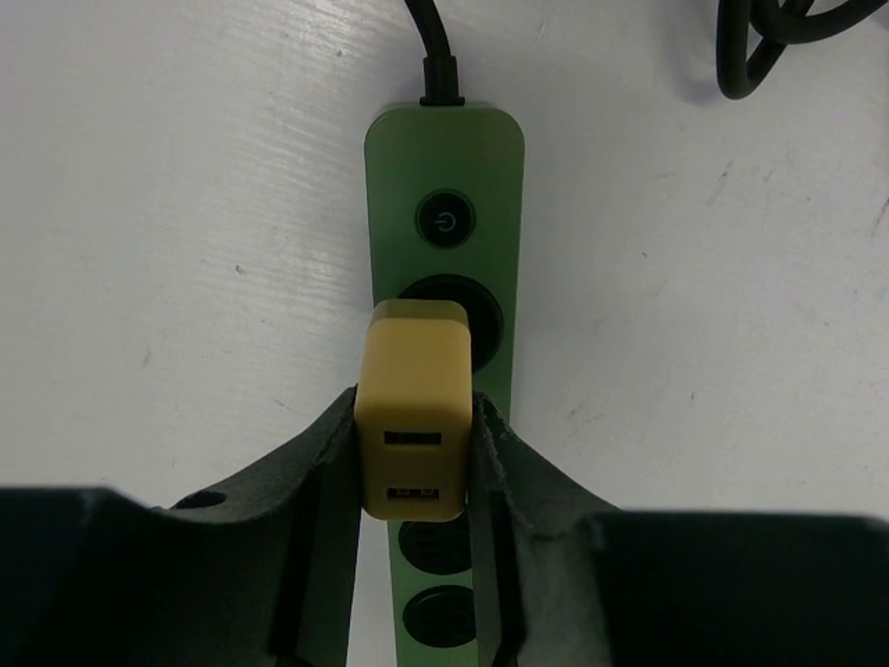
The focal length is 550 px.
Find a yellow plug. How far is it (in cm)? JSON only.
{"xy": [414, 409], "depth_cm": 12.0}
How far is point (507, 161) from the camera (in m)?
0.154
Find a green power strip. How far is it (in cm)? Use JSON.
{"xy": [445, 182], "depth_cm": 15.5}
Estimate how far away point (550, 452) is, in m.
0.232
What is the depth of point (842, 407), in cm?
23.2
